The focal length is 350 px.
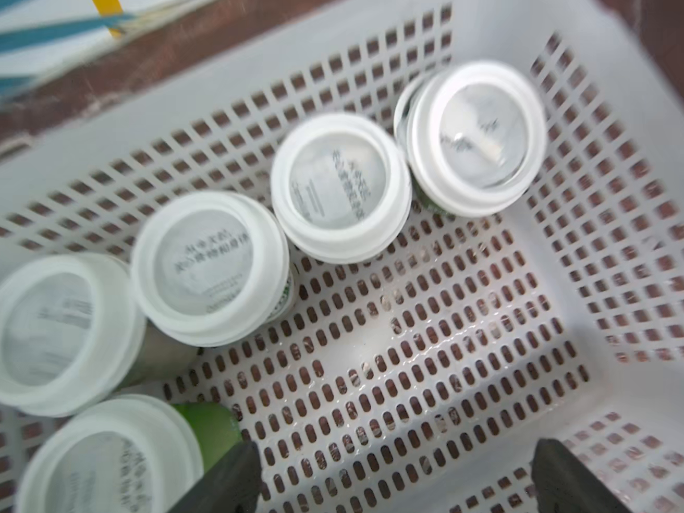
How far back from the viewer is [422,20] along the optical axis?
175 millimetres

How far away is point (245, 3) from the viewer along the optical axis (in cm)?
31.5

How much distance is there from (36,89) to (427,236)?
1.121 feet

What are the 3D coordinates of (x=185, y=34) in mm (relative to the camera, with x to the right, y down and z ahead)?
(-128, -175, 318)

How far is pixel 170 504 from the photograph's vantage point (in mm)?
159

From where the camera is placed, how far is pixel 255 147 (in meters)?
0.202

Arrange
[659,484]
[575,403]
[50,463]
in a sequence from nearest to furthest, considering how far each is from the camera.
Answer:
1. [659,484]
2. [50,463]
3. [575,403]

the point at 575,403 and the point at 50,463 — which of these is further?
the point at 575,403

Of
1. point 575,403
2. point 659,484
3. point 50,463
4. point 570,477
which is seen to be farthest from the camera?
point 575,403

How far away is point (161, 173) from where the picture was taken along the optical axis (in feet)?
0.661

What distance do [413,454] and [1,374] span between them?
0.208 meters

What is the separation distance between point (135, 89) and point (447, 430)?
0.341 meters

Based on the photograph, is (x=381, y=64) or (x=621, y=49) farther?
(x=381, y=64)

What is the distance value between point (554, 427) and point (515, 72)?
0.192m

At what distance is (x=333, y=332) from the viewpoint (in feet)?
0.790

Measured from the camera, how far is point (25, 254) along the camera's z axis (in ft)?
0.678

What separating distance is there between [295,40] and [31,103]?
28.0 centimetres

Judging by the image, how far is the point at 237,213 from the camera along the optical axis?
179 millimetres

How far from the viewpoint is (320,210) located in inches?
7.03

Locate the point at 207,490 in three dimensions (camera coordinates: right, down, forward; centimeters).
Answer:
(-2.7, 4.6, 7.9)

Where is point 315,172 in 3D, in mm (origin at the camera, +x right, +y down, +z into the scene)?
(-12, -40, 183)

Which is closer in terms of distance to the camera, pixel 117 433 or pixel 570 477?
pixel 570 477

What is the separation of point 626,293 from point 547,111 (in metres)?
0.104
